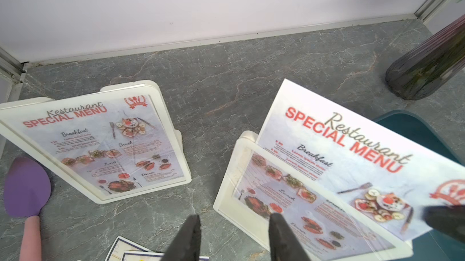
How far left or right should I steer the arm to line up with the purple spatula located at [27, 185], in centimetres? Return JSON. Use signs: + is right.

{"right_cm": -36.5}

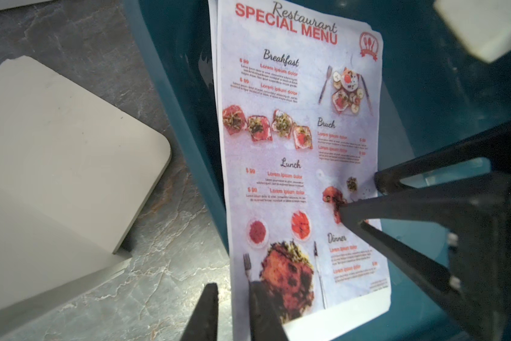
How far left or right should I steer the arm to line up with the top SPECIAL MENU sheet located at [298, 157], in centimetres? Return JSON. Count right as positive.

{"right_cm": 5.0}

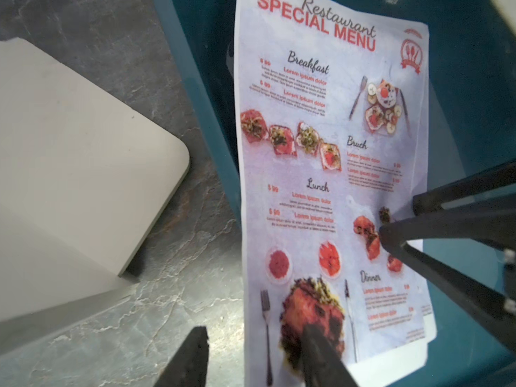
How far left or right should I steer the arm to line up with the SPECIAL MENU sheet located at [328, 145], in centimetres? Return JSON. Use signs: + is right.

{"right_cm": 5.0}

